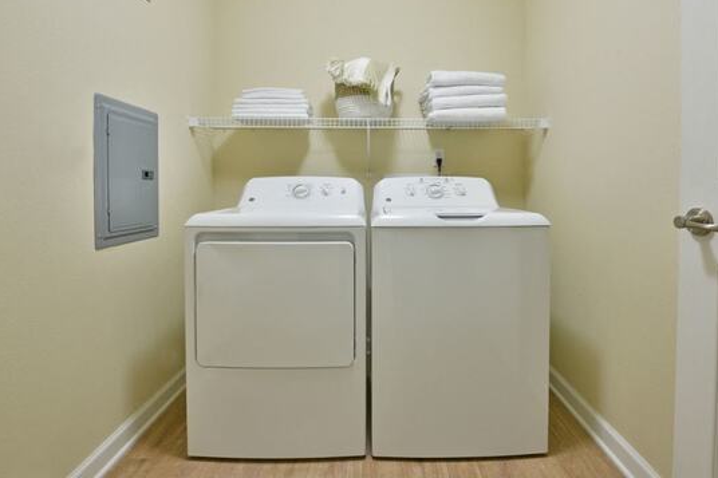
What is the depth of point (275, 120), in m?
1.917
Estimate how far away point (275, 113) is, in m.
1.906
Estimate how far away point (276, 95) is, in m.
1.916
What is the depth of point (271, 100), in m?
1.915
